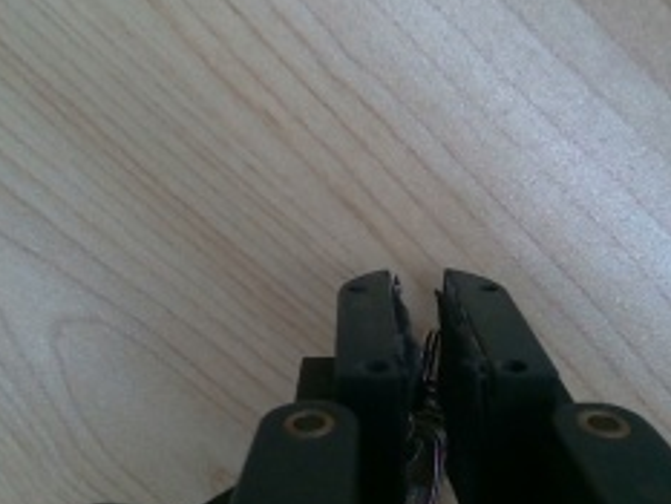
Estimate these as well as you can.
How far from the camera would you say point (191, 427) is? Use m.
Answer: Maybe 0.123 m.
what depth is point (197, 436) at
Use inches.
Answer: Maybe 4.8 in.
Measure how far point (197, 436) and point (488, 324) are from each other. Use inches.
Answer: Roughly 2.7 in.
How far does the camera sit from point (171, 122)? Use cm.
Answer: Maybe 12.1 cm.
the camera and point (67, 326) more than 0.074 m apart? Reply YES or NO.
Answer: YES.
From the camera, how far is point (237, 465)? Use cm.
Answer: 12.2 cm or so.
